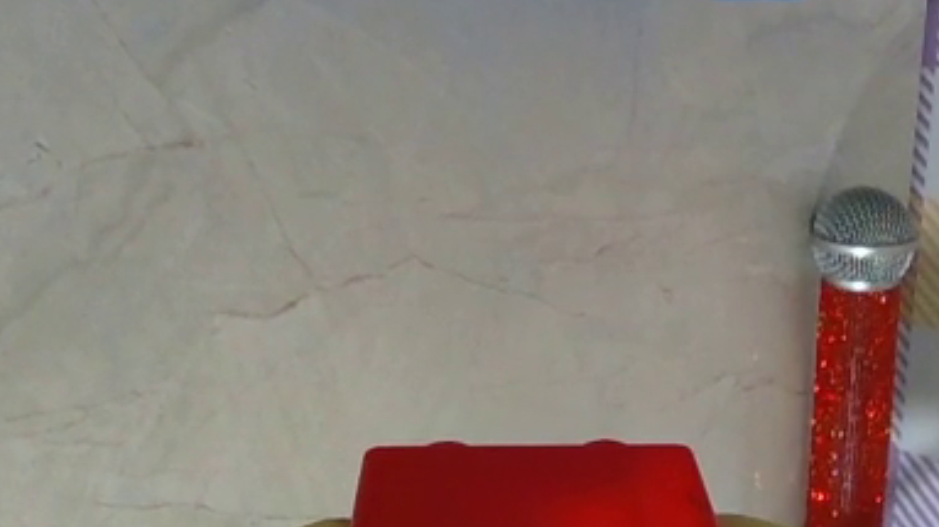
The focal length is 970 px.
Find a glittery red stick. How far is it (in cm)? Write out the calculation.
Location: (854, 349)
Edges: (813, 420), (892, 425)
Size in the image = √((892 − 813)² + (425 − 420)²) = 79 px
Physical size ≈ 4.0 cm
Distance from the camera = focal length × physical size / size in the image = 970 × 4.0 / 79 = 49.1 cm
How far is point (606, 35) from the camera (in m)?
0.356
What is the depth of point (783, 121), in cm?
46.2
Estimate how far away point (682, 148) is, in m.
0.400
